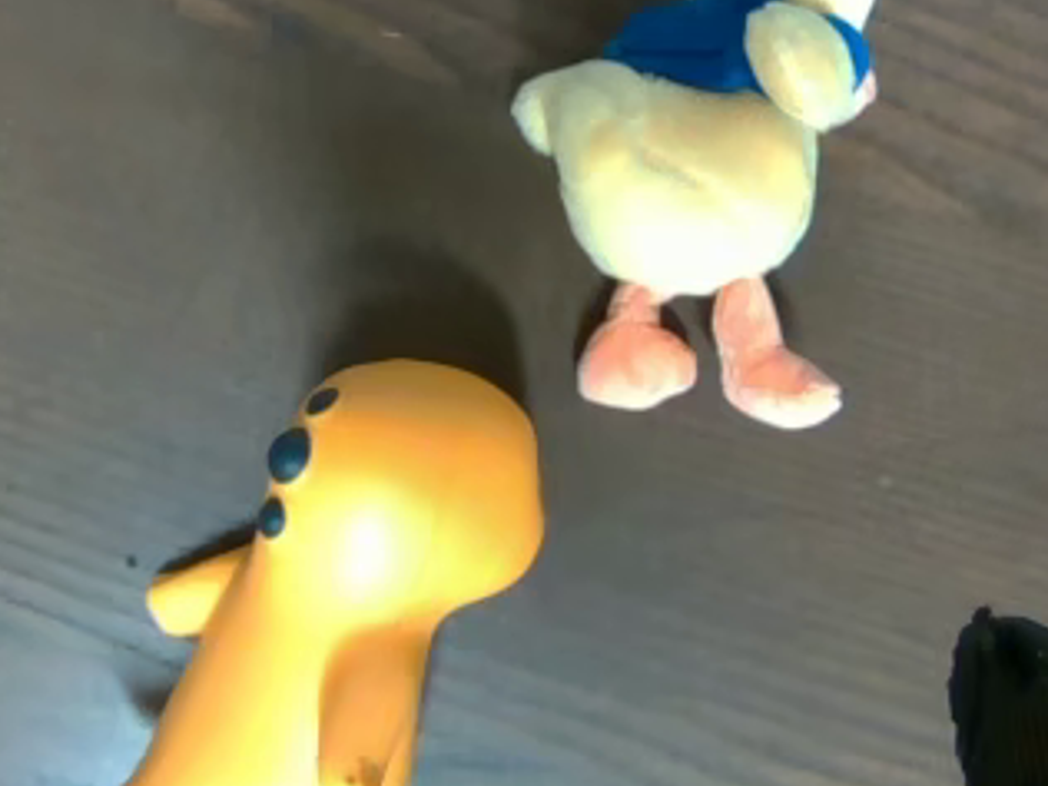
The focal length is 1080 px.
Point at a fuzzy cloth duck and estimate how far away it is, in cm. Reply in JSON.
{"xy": [678, 124], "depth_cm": 25.5}
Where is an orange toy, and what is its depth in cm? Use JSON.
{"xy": [399, 525], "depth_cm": 24.0}
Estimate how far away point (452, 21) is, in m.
0.322
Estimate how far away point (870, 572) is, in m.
0.308
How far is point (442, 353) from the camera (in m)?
0.308
